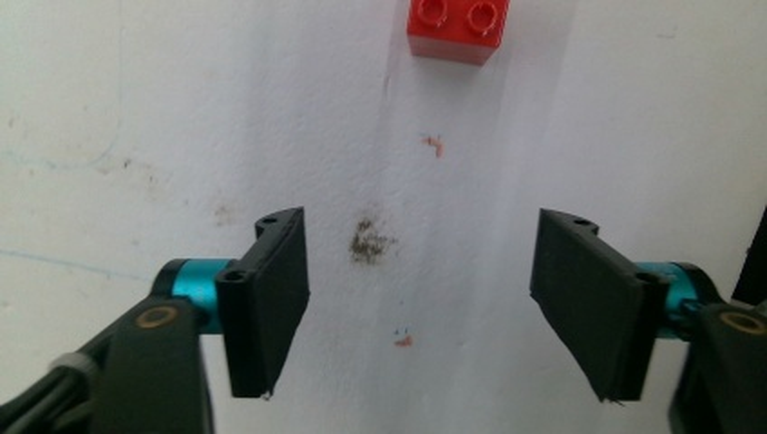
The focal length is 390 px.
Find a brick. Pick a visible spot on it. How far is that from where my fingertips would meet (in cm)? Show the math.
Where the fingertips would meet: pixel (417, 243), depth ≈ 11.4 cm
Brick: pixel (458, 29), depth ≈ 13.2 cm
Forward = object depth − fingertip depth = 13.2 − 11.4 = 1.8 cm
Right of the fingertips ≈ 1.6 cm
Down from the fingertips ≈ -7.1 cm
Total distance = √(forward² + right² + down²) = √(1.8² + 1.6² + (-7.1)²) = 7.5 cm
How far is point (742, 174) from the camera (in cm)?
16.4
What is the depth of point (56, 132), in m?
0.20
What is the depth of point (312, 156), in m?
0.18
